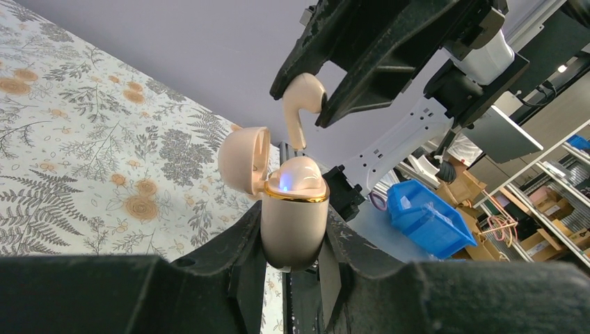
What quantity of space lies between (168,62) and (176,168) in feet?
1.050

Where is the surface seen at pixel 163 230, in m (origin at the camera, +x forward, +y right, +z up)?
(0.411, -0.184, -0.083)

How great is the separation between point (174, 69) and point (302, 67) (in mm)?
677

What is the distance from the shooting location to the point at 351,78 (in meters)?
0.121

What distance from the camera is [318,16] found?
0.411 feet

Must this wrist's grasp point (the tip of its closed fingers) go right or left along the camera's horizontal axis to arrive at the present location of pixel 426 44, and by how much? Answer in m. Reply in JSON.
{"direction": "right", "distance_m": 0.072}

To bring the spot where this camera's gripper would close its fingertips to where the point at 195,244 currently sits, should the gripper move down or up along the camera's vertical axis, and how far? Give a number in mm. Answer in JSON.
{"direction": "down", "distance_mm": 88}

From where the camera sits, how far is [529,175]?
3850 millimetres

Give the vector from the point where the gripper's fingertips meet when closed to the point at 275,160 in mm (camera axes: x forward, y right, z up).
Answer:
(598, -49, 43)

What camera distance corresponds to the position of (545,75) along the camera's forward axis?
827 millimetres

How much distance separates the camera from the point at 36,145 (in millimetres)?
388

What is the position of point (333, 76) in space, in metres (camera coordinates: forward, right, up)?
(0.750, 0.093, 0.234)

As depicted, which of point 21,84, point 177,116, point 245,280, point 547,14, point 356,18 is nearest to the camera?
point 245,280

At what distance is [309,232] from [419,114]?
465mm

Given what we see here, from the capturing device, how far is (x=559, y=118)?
140.18 inches

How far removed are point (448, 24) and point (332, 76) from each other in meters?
0.618

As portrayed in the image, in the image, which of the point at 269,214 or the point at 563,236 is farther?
the point at 563,236

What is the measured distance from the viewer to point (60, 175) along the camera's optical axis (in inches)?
14.89

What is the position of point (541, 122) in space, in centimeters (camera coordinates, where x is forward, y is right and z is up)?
(368.6, 305.7, 59.9)

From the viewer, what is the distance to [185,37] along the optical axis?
66.8 cm

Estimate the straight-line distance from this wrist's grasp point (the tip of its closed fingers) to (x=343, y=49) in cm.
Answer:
10.0

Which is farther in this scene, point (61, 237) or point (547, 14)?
point (547, 14)

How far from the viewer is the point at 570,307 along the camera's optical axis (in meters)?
0.031

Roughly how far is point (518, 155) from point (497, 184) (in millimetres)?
3550

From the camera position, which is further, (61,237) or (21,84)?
(21,84)

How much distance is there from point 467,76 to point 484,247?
11.569 ft

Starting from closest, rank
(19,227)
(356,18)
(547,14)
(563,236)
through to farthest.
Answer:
(356,18)
(19,227)
(547,14)
(563,236)
